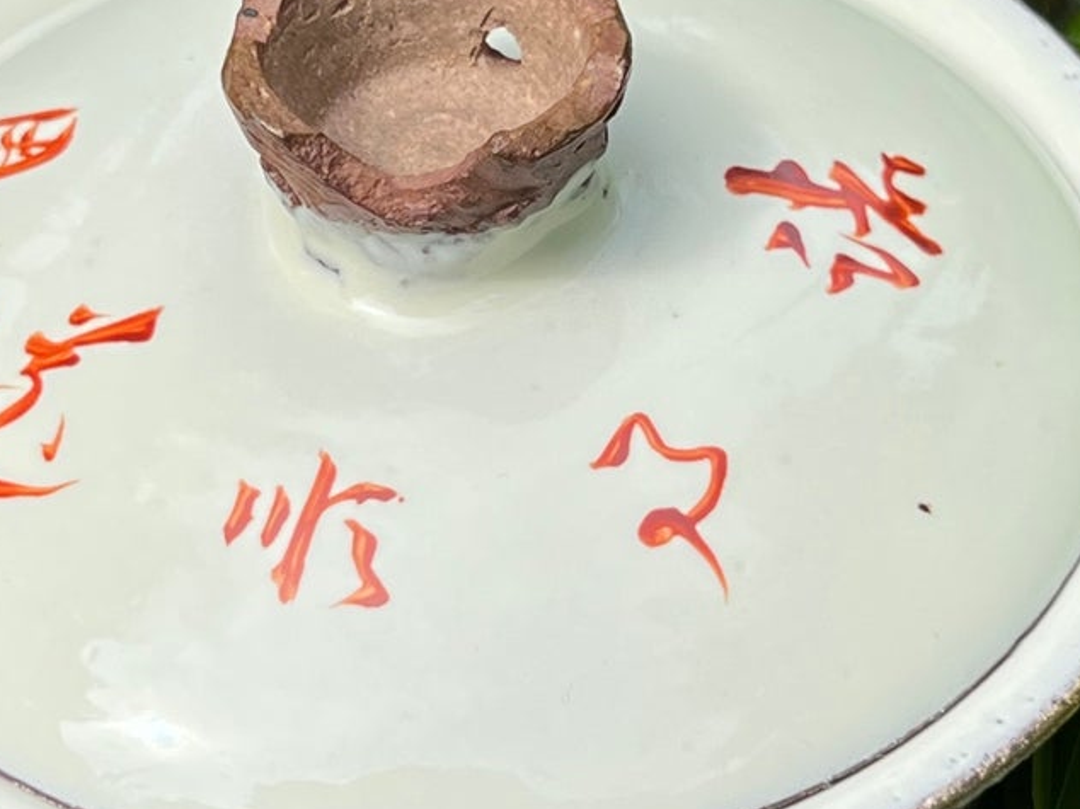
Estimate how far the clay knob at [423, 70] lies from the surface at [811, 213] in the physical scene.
~1.1 inches
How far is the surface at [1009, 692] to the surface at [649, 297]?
~1.3 inches
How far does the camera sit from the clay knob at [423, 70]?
~10.5 inches
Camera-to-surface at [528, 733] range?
~9.9 inches
